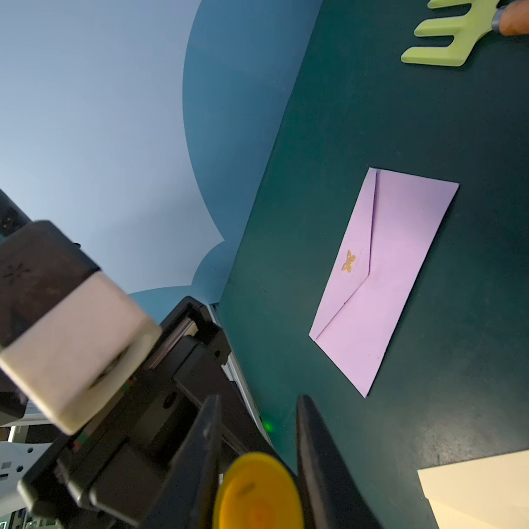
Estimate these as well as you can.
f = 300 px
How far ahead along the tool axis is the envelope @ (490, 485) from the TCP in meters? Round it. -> 0.06
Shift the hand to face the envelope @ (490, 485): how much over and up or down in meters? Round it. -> 0.17 right and 0.15 down
